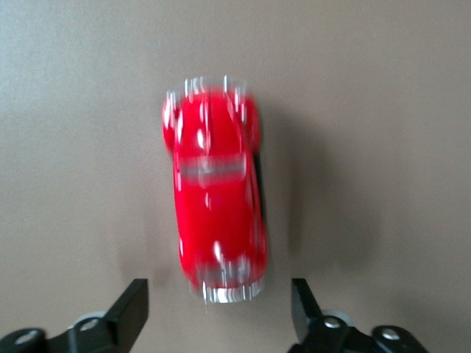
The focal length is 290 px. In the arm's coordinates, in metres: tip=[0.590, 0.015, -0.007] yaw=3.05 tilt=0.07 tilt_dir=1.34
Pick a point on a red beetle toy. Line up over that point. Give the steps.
Red beetle toy: at (210, 119)
Spot straight below the gripper: (220, 285)
Error right in the image ≈ 0.000 m
Error up in the image ≈ 0.093 m
Image right, in the arm's axes = (cos(yaw), sin(yaw)) = (cos(3.05), sin(3.05)) = (-0.996, 0.091)
Image up, in the arm's axes = (-sin(yaw), cos(yaw)) = (-0.091, -0.996)
Move = error right × image right + error up × image up = 0.000 × (-0.996, 0.091) + 0.093 × (-0.091, -0.996) = (-0.008, -0.093) m
Target = tip + move = (0.590, 0.015) + (-0.008, -0.093) = (0.582, -0.078) m
Distance to move = √((-0.008)² + (-0.093)²) = 0.093 m
Already lined up (within 0.02 m)? 0.093 ≥ 0.02, so no
